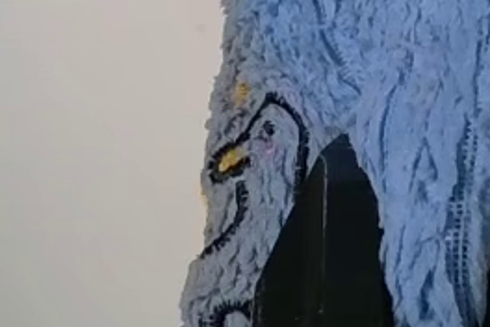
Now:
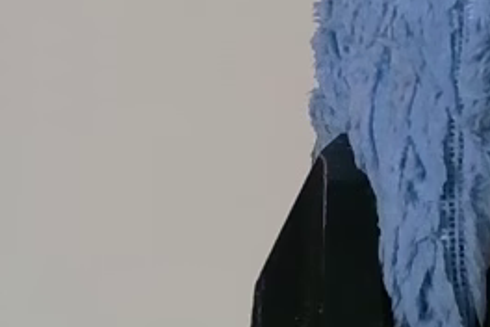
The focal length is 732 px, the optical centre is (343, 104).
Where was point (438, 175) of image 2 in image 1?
moved
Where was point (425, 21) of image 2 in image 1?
moved
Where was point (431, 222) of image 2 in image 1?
moved
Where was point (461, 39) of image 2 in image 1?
moved
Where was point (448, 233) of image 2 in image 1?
moved
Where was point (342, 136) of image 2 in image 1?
on the gripper
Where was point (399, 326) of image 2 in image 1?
on the gripper
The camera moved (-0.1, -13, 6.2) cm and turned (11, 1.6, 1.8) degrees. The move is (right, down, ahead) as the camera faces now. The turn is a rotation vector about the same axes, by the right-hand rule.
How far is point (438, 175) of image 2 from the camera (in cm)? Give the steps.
Same point in image 1: it moved, so can't triangulate
Depth ≈ 8.1 cm
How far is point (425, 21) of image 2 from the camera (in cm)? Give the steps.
Same point in image 1: it moved, so can't triangulate
Depth ≈ 9.0 cm
